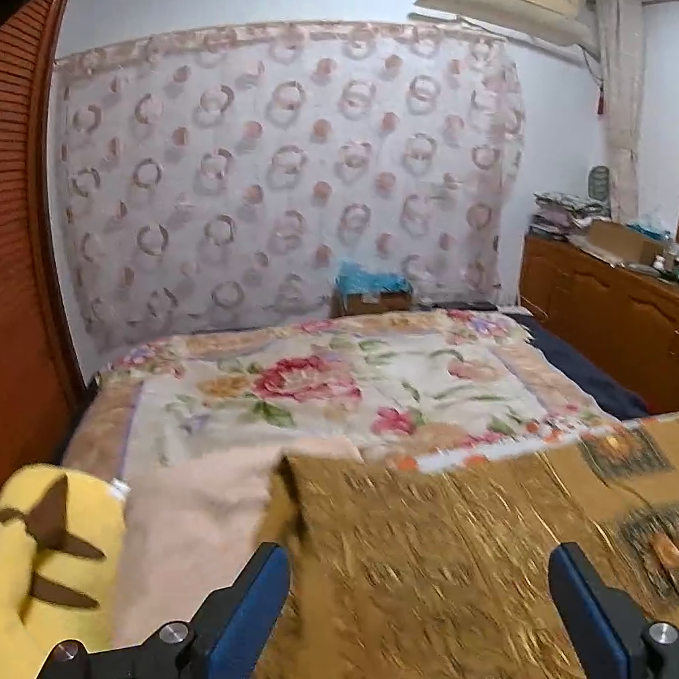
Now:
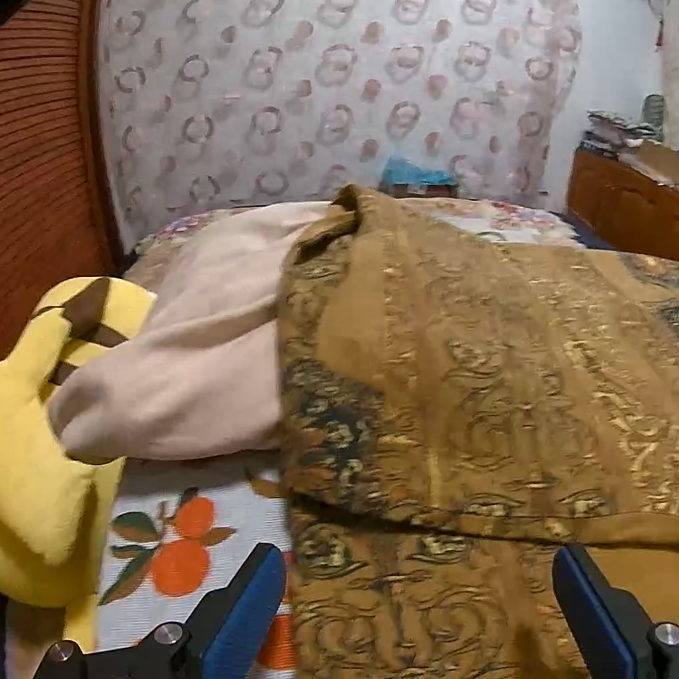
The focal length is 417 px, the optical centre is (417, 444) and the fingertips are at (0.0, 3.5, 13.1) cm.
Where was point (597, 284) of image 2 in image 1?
[556, 504]
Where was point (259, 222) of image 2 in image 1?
[205, 494]
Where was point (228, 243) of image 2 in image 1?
[178, 521]
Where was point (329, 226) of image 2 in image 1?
[276, 527]
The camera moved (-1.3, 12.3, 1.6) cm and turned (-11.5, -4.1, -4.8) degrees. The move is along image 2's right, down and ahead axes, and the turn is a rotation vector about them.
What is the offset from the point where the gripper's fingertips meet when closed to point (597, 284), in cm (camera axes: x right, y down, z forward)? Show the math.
In image 1: (556, 504)
Lens distortion: too large to triangulate
Depth by eye ≈ 28.7 cm
Right of the camera ≈ 14.1 cm
Down from the camera ≈ -12.6 cm
From the fingertips = (right, down, depth) - fingertips = (14.1, -12.6, 28.7) - (0.0, 3.5, 13.1) = (14.1, -16.1, 15.6) cm
Would the fingertips close on that exact spot? no
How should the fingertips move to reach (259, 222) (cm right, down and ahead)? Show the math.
In image 1: (205, 494)
Lens distortion: too large to triangulate
Depth by eye ≈ 24.4 cm
Right of the camera ≈ -11.0 cm
Down from the camera ≈ -15.4 cm
From the fingertips = (right, down, depth) - fingertips = (-11.0, -15.4, 24.4) - (0.0, 3.5, 13.1) = (-11.0, -18.9, 11.3) cm
Would the fingertips close on that exact spot? no
